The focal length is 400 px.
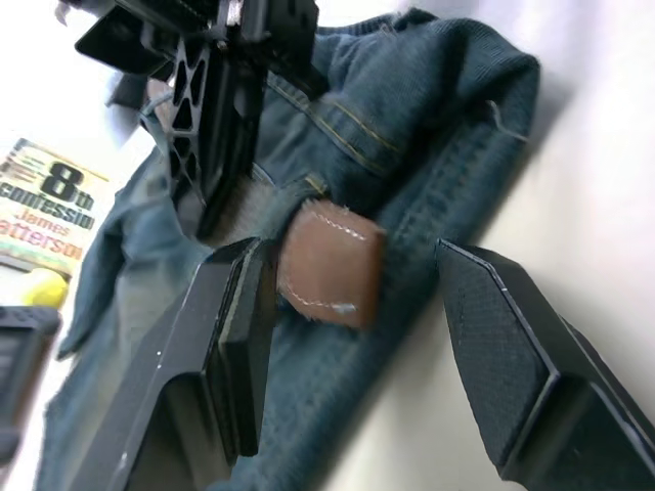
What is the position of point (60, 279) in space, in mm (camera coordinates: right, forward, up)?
(-408, 615, -57)

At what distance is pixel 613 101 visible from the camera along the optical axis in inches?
3.86

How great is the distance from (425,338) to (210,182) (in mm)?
94

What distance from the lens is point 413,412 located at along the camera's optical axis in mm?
103

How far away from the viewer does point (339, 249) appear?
0.399 ft

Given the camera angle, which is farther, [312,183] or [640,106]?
[312,183]

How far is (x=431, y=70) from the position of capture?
118mm

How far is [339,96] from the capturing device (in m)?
0.146

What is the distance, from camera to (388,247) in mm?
126

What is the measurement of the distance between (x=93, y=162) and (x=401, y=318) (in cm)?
86.9

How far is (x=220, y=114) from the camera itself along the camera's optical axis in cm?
14.5

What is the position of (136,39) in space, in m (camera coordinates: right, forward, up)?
(-0.075, 0.158, 0.081)

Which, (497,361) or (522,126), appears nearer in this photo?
(497,361)

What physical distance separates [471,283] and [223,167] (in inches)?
4.10

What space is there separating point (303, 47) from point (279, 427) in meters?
0.135

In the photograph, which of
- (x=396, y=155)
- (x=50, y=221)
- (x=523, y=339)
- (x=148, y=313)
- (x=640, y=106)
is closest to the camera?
(x=523, y=339)

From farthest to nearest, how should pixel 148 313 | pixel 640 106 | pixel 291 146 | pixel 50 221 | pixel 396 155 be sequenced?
1. pixel 50 221
2. pixel 148 313
3. pixel 291 146
4. pixel 396 155
5. pixel 640 106

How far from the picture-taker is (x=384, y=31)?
5.45 inches

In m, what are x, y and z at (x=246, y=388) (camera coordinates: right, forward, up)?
(-0.012, 0.062, -0.022)

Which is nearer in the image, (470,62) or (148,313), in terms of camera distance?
(470,62)

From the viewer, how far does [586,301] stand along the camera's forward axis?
84 millimetres

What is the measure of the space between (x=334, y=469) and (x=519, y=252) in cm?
8.0
